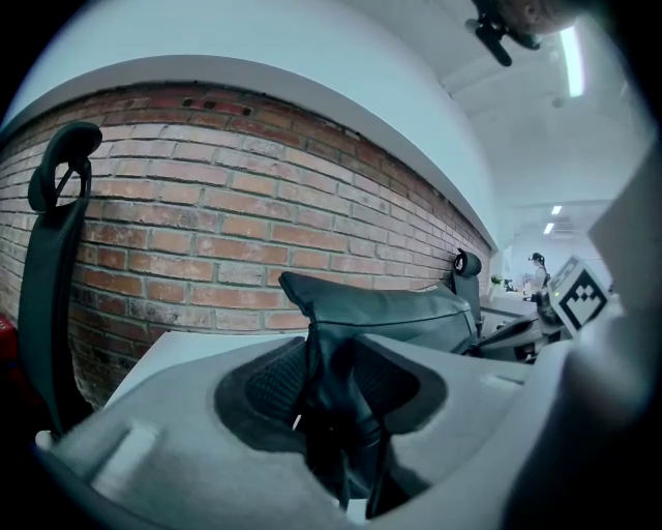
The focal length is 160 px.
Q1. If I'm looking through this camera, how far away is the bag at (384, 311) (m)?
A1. 0.12

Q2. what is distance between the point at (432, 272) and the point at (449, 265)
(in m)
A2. 0.25

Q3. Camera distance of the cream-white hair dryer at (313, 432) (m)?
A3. Not in this picture

